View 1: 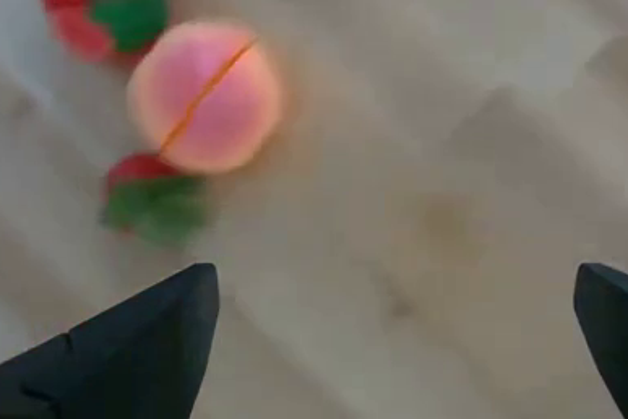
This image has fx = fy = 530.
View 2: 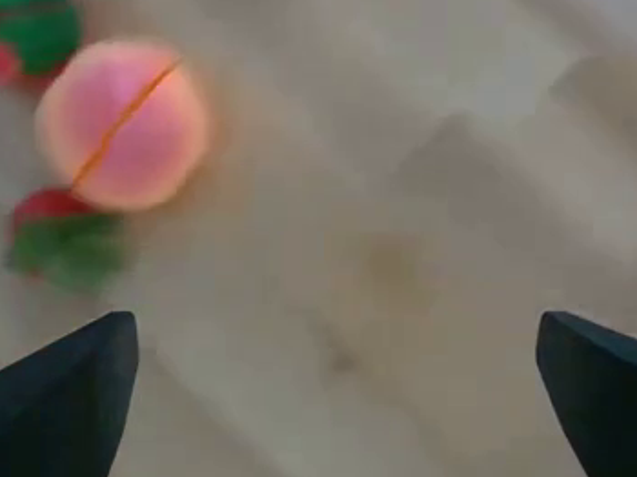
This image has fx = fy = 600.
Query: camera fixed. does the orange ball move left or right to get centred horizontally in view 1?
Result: right
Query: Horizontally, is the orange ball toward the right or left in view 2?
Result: left
